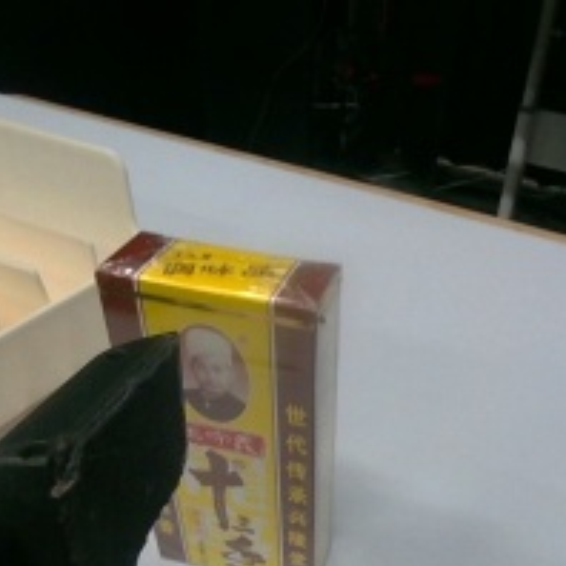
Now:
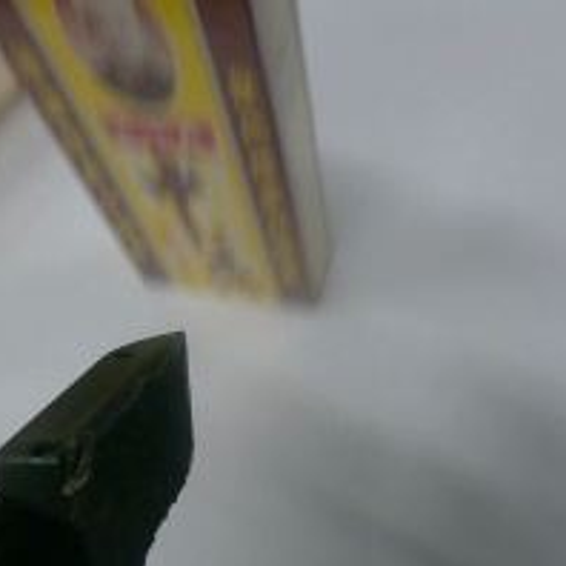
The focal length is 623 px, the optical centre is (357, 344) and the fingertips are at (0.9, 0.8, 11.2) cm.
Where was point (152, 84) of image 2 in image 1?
[227, 407]
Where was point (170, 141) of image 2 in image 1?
[226, 448]
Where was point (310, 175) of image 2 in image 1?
[327, 481]
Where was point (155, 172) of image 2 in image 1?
[205, 470]
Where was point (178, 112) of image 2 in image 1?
[240, 428]
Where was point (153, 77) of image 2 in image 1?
[229, 402]
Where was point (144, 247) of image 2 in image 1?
[172, 528]
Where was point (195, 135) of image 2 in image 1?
[248, 445]
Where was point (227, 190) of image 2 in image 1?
[261, 488]
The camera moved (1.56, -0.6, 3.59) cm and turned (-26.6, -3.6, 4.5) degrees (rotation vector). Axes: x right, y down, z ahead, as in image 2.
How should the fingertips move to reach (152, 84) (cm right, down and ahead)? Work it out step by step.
Match in image 1: (227, 407)
Lens distortion: small
Corrected for the turn = (227, 407) rotated by (26.6, 3.6, -4.5) degrees = (255, 118)
Parallax in x = 255 − 152 = 103 px
Pixels from centre = 255 − 357 = -102 px
Depth = (focal length × move right − pixels from centre × move ahead) / parallax = (623 × 1.56 − (-102) × 3.59) / 103 = (971.88 − (-366.18)) / 103 = 1338.06 / 103 = 13.0 cm
Right of the camera = (x − centre x) × depth / focal length = (152 − 357) × 13.0 / 623 = -4.3 cm
Down from the camera = (y − centre y) × depth / focal length = (84 − 344) × 13.0 / 623 = -5.4 cm
From the fingertips = (right, down, depth) − fingertips = (-4.3, -5.4, 13.0) − (0.9, 0.8, 11.2) = (-5.2, -6.2, 1.8) cm
If I closed now, would that point be between the fingertips? no
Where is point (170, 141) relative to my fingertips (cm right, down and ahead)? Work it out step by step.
Match in image 1: (226, 448)
Lens distortion: small
Corrected for the turn = (226, 448) rotated by (26.6, 3.6, -4.5) degrees = (261, 162)
Parallax in x = 261 − 170 = 91 px
Pixels from centre = 261 − 357 = -96 px
Depth = (focal length × move right − pixels from centre × move ahead) / parallax = (623 × 1.56 − (-96) × 3.59) / 91 = (971.88 − (-344.64)) / 91 = 1316.52 / 91 = 14.5 cm
Right of the camera = (x − centre x) × depth / focal length = (170 − 357) × 14.5 / 623 = -4.4 cm
Down from the camera = (y − centre y) × depth / focal length = (141 − 344) × 14.5 / 623 = -4.7 cm
From the fingertips = (right, down, depth) − fingertips = (-4.4, -4.7, 14.5) − (0.9, 0.8, 11.2) = (-5.3, -5.5, 3.3) cm
If I closed now, would that point be between the fingertips? no
